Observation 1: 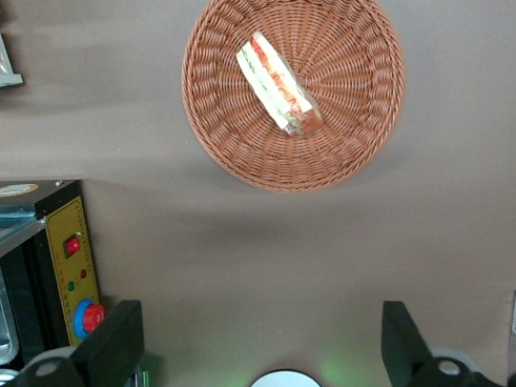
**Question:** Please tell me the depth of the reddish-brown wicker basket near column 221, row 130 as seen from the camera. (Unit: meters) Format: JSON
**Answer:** {"result_m": 0.581}

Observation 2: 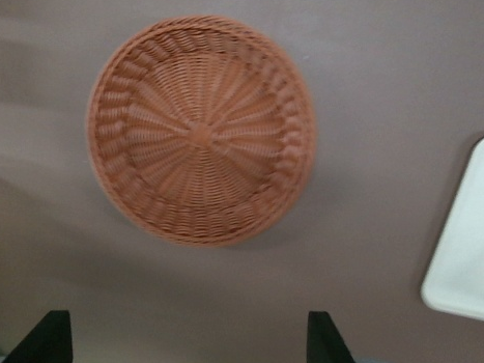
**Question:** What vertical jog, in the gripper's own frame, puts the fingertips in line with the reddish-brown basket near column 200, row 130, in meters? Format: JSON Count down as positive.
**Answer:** {"down_m": -0.067}

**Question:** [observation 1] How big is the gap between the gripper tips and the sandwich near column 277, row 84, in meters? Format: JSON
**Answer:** {"result_m": 0.368}

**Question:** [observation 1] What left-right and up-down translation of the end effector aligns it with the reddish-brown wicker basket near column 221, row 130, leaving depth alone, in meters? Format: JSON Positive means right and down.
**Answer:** {"right_m": -0.092, "down_m": -0.047}

